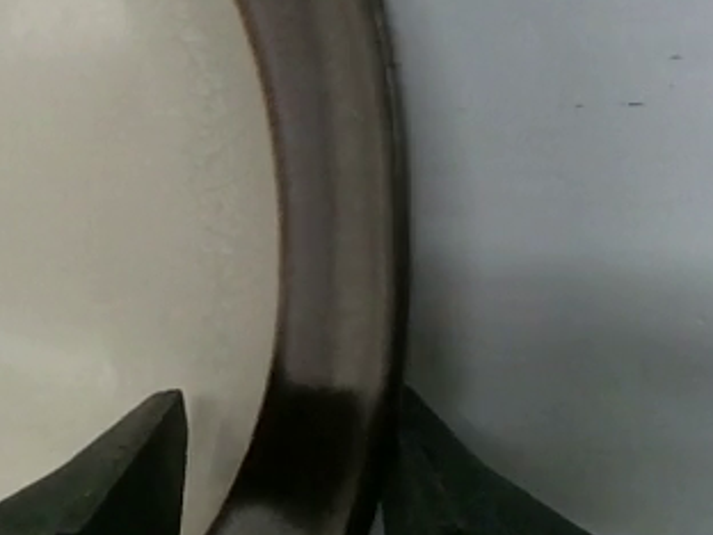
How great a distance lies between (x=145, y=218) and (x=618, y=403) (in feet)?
0.264

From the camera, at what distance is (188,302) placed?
0.485 feet

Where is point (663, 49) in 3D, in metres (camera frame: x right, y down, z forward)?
(0.042, -0.030, 0.126)

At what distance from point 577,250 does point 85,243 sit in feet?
0.273

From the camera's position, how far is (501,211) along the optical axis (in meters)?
0.137

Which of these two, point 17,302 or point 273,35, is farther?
point 17,302

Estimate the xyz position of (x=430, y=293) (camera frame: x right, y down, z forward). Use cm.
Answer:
(1.2, 0.4, 14.3)

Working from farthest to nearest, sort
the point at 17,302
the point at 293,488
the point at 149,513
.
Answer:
the point at 17,302 > the point at 293,488 > the point at 149,513

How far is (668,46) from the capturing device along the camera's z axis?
12.5 cm

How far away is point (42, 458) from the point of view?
0.541ft

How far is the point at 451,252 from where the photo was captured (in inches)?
5.56

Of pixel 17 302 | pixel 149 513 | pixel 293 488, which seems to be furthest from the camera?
pixel 17 302

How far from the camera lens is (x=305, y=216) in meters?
0.131

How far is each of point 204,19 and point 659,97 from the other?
6.8 cm

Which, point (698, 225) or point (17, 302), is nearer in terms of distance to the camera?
point (698, 225)

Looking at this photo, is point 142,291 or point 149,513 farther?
point 142,291

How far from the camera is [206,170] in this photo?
14.4 centimetres

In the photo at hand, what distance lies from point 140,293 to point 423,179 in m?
0.051

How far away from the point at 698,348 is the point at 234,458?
7.2 centimetres

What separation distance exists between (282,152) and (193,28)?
0.087 ft

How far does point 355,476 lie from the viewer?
5.12 inches

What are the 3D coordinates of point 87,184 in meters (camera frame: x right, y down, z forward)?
(-0.047, -0.014, 0.155)

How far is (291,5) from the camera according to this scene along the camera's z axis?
12.9 centimetres
